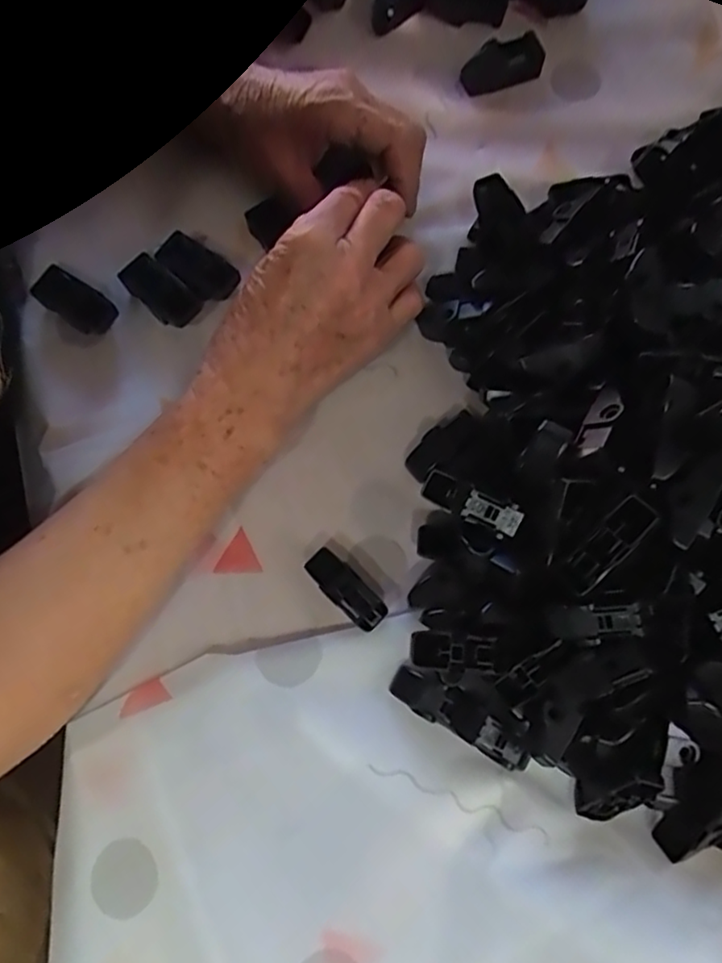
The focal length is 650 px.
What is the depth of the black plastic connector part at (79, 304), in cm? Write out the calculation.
Opposite edges: (40, 276), (110, 327)
Actual span ≈ 5.0 cm
Apparent span = sqrt((110 - 40)^2 + (327 - 276)^2) = 87 px
Depth = focal length * actual span / apparent span = 650 * 5.0 / 87 = 37.4 cm
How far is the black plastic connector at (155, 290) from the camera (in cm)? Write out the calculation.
Opposite edges: (128, 264), (190, 321)
Actual span ≈ 4.9 cm
Apparent span = sqrt((190 - 128)^2 + (321 - 264)^2) = 84 px
Depth = focal length * actual span / apparent span = 650 * 4.9 / 84 = 37.9 cm
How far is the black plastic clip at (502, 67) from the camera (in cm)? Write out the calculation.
Opposite edges: (459, 78), (544, 50)
Actual span ≈ 5.8 cm
Apparent span = sqrt((544 - 459)^2 + (78 - 50)^2) = 89 px
Depth = focal length * actual span / apparent span = 650 * 5.8 / 89 = 42.4 cm
